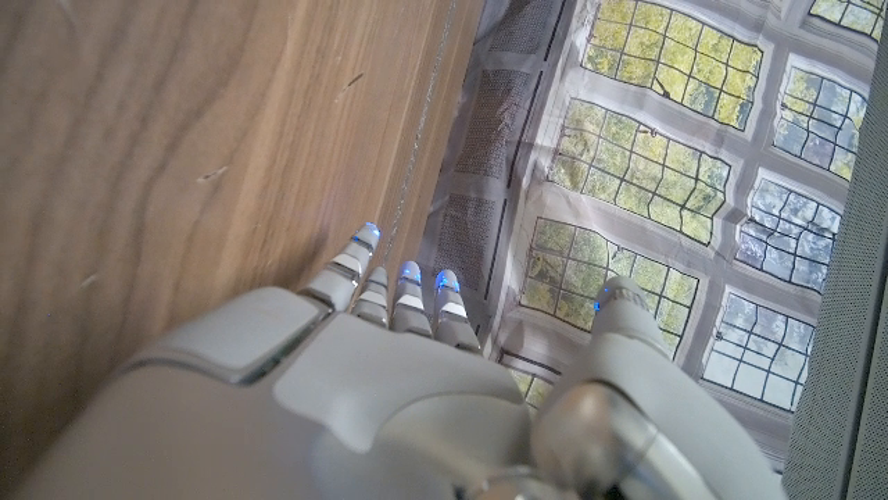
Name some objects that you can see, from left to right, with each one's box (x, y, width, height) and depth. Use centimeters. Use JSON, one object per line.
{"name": "grey perforated panel", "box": [434, 194, 63, 96], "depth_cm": 60.7}
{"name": "grey perforated panel", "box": [455, 69, 75, 110], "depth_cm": 60.5}
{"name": "grey perforated panel", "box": [490, 0, 64, 54], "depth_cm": 61.8}
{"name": "leaded glass window", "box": [520, 218, 178, 138], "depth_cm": 55.5}
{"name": "leaded glass window", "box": [549, 100, 181, 144], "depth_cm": 57.0}
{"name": "leaded glass window", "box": [583, 0, 180, 131], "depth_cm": 59.4}
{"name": "leaded glass window", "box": [703, 293, 111, 118], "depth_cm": 59.7}
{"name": "leaded glass window", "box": [737, 179, 104, 113], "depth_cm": 61.5}

